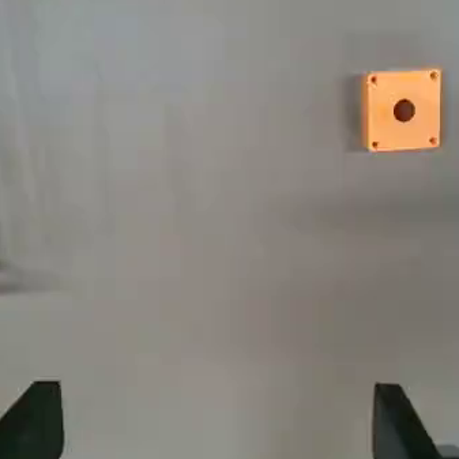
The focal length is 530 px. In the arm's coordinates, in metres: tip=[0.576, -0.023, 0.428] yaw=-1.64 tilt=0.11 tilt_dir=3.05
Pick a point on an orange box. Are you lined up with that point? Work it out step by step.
Orange box: at (399, 100)
Where the gripper would land: (248, 175)
Error right in the image ≈ 0.150 m
Error up in the image ≈ 0.079 m
Image right, in the arm's axes = (cos(yaw), sin(yaw)) = (cos(-1.64), sin(-1.64)) = (-0.069, -0.998)
Image up, in the arm's axes = (-sin(yaw), cos(yaw)) = (0.998, -0.069)
Move = error right · image right + error up · image up = 0.150 · (-0.069, -0.998) + 0.079 · (0.998, -0.069) = (0.068, -0.155) m
New position = tip + move = (0.576, -0.023) + (0.068, -0.155) = (0.644, -0.178) m
Length of the move = √(0.068² + (-0.155)²) = 0.169 m
Lined up (within 0.02 m)? 0.169 ≥ 0.02, so no
